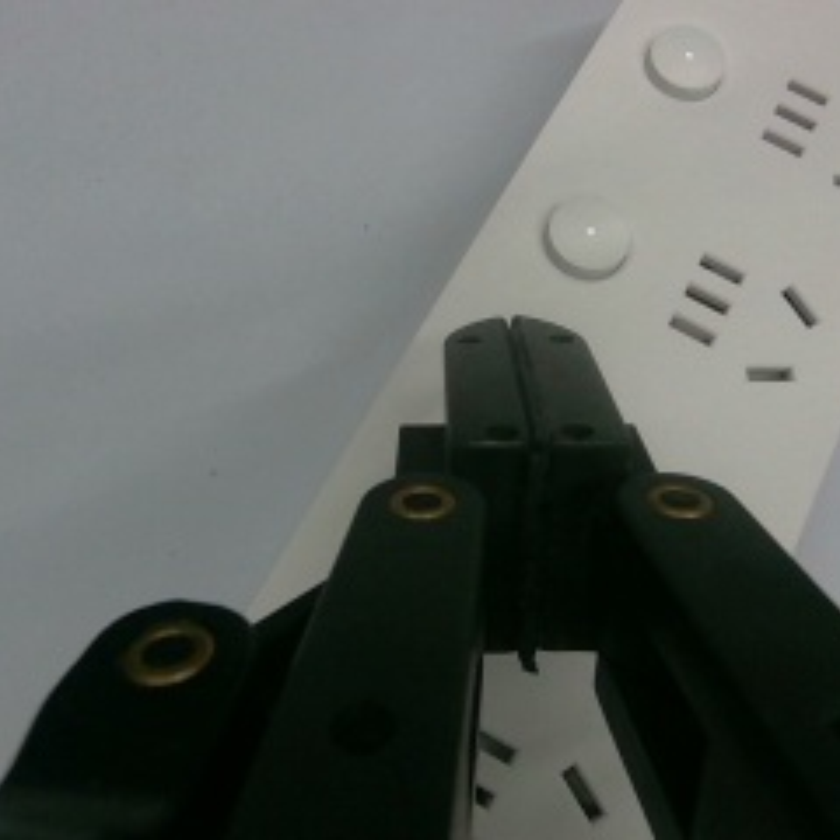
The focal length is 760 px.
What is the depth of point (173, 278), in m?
0.155
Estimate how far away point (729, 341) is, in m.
0.125
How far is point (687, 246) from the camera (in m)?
0.130
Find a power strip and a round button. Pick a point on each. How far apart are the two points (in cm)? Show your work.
Power strip: at (705, 222), depth ≈ 13.1 cm
Round button: at (684, 57), depth ≈ 14.0 cm
Difference across the image ≈ 3.3 cm
Depth difference = 14.0 - 13.1 = 0.9 cm
Straight-line distance = √(difference across the image² + depth difference²) = √(3.3² + 0.9²) = 3.4 cm
